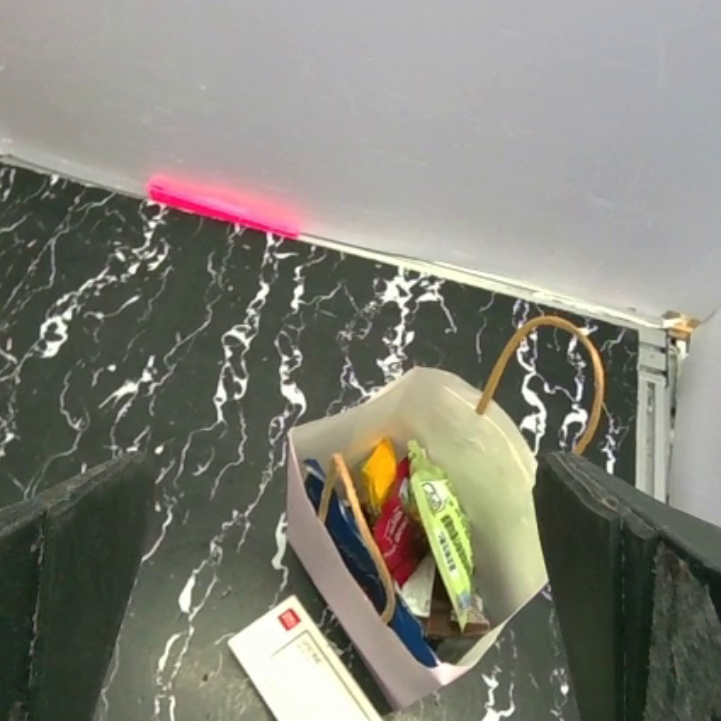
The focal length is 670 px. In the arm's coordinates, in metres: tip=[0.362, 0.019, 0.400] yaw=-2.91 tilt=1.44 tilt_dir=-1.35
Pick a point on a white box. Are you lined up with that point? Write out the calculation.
White box: at (310, 692)
Going straight down, the gripper lands at: (297, 692)
Gap right in the picture ≈ 0.008 m
Gap up in the picture ≈ 0.000 m
Picture right, in the arm's axes = (cos(yaw), sin(yaw)) = (cos(-2.91), sin(-2.91)) = (-0.973, -0.230)
Picture up, in the arm's axes = (-sin(yaw), cos(yaw)) = (0.230, -0.973)
Move = gap right * picture right + gap up * picture up = 0.008 * (-0.973, -0.230) + 0.000 * (0.230, -0.973) = (-0.008, -0.002) m
Goal = tip + move = (0.362, 0.019) + (-0.008, -0.002) = (0.354, 0.017) m
Distance to move = sqrt((-0.008)^2 + (-0.002)^2) = 0.008 m
Lined up (within 0.02 m)? 0.008 < 0.02, so yes
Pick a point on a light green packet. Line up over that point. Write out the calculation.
Light green packet: at (439, 510)
Going straight down, the gripper lands at: (297, 692)
Gap right in the picture ≈ 0.072 m
Gap up in the picture ≈ 0.078 m
Picture right, in the arm's axes = (cos(yaw), sin(yaw)) = (cos(-2.91), sin(-2.91)) = (-0.973, -0.230)
Picture up, in the arm's axes = (-sin(yaw), cos(yaw)) = (0.230, -0.973)
Move = gap right * picture right + gap up * picture up = 0.072 * (-0.973, -0.230) + 0.078 * (0.230, -0.973) = (-0.052, -0.092) m
Goal = tip + move = (0.362, 0.019) + (-0.052, -0.092) = (0.310, -0.073) m
Distance to move = sqrt((-0.052)^2 + (-0.092)^2) = 0.106 m
Lined up already (within 0.02 m)? 0.106 >= 0.02, so no
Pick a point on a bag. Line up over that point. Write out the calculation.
Bag: at (466, 434)
Going straight down, the gripper lands at: (297, 692)
Gap right in the picture ≈ 0.090 m
Gap up in the picture ≈ 0.127 m
Picture right, in the arm's axes = (cos(yaw), sin(yaw)) = (cos(-2.91), sin(-2.91)) = (-0.973, -0.230)
Picture up, in the arm's axes = (-sin(yaw), cos(yaw)) = (0.230, -0.973)
Move = gap right * picture right + gap up * picture up = 0.090 * (-0.973, -0.230) + 0.127 * (0.230, -0.973) = (-0.058, -0.144) m
Goal = tip + move = (0.362, 0.019) + (-0.058, -0.144) = (0.304, -0.125) m
Distance to move = sqrt((-0.058)^2 + (-0.144)^2) = 0.155 m
Lined up already (within 0.02 m)? 0.155 >= 0.02, so no
